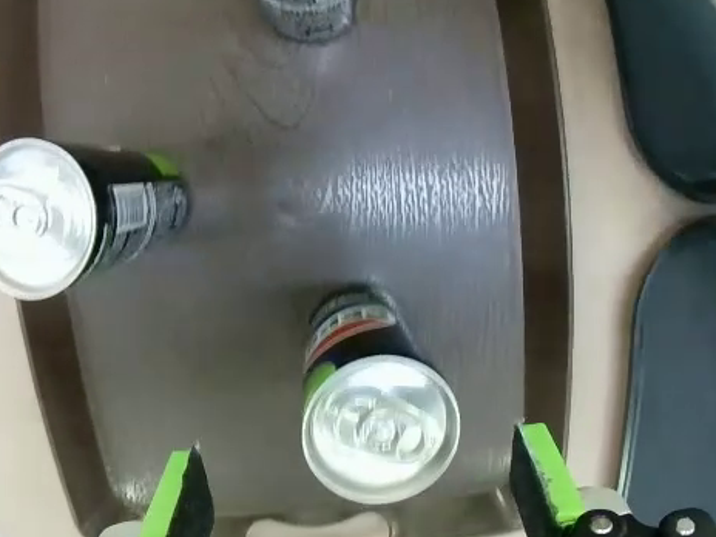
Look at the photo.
How far from the camera would you say the brown tray @ (x=437, y=182) is (millimeters)? No need to be exact. Use a full sentence.
Answer: The camera is separated from the brown tray @ (x=437, y=182) by 281 mm.
How far apart are point (x=349, y=417) and the brown tray @ (x=437, y=182) in real space, point to point (millimeters)? No need to be exact. Use a full sentence.
Answer: The estimated distance from the brown tray @ (x=437, y=182) to point (x=349, y=417) is 148 mm.
Can you tell how far point (x=443, y=107) is from the camera (millimeters)? No need to be exact. Use a full sentence.
Answer: From the viewpoint of this photo, point (x=443, y=107) is 274 mm away.
What distance is point (x=349, y=417) from the camera at (millimeters)? No need to be exact. Use a full sentence.
Answer: From where the picture was taken, point (x=349, y=417) is about 172 mm away.
Is point (x=422, y=417) nearer the camera than point (x=398, y=260), or is it the reverse? Use a full sentence.
Answer: For point (x=422, y=417) versus point (x=398, y=260), closer to the camera is point (x=422, y=417).
What's the depth of point (x=247, y=136) in this frame (millimeters)? No need to be exact. Tell me briefly.
Answer: The scene depth at point (x=247, y=136) is 271 mm.
What's the depth of point (x=497, y=255) in this frame (millimeters)? No need to be exact. Tell me briefly.
Answer: From the lens, point (x=497, y=255) is about 289 mm away.
Where along the depth axis is point (x=264, y=329), counting from the camera (millimeters)? No need to be exact. Tell me briefly.
Answer: The image puts point (x=264, y=329) at a depth of 289 mm.
